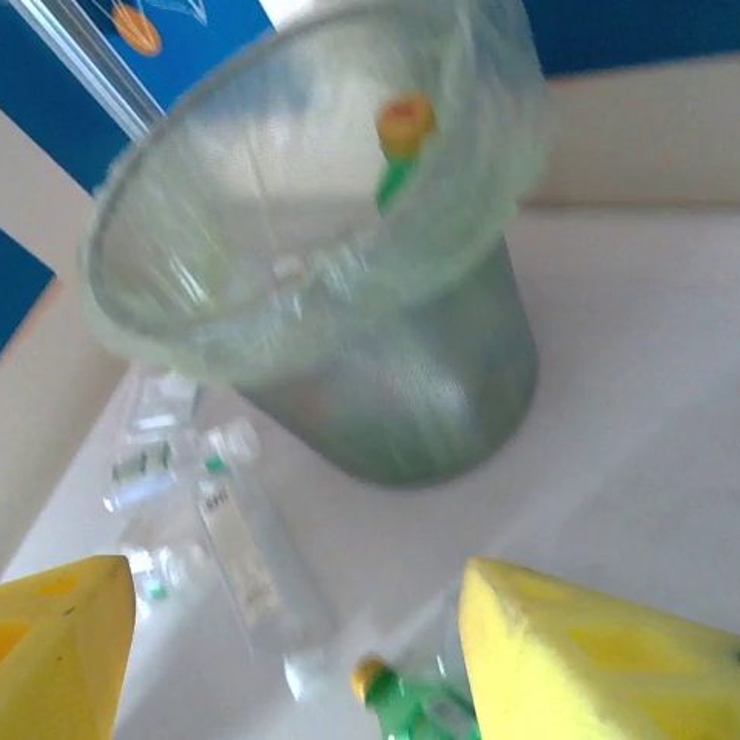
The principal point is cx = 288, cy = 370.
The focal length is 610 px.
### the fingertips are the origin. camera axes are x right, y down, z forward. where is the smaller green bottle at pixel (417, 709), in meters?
0.078, 0.175, 0.275

